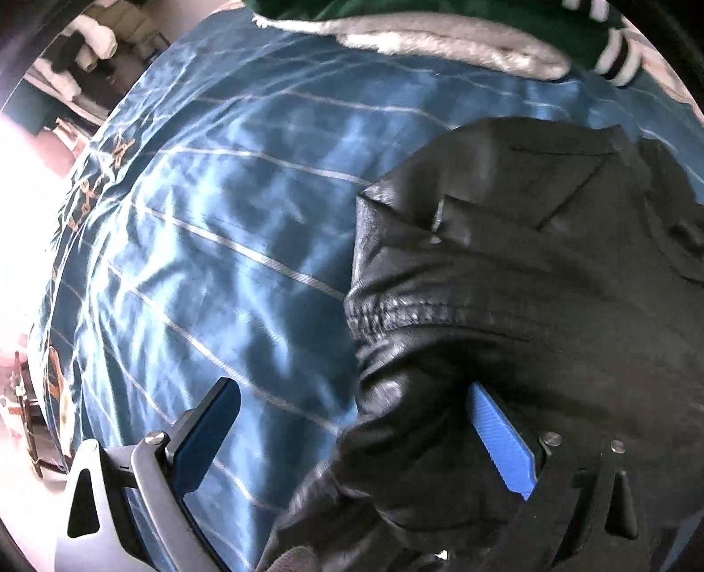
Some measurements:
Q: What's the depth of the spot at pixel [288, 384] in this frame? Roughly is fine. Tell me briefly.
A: About 0.15 meters.
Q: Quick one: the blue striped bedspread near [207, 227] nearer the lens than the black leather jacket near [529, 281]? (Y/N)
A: N
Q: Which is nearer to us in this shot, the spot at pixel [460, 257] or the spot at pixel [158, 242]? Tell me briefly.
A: The spot at pixel [460, 257] is the nearer one.
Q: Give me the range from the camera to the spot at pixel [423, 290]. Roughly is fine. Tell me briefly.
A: 0.10 meters or so.
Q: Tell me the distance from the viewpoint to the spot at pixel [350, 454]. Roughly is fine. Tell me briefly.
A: 0.09 meters, roughly.
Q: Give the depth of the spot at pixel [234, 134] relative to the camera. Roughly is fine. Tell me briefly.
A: Somewhere near 0.20 meters.
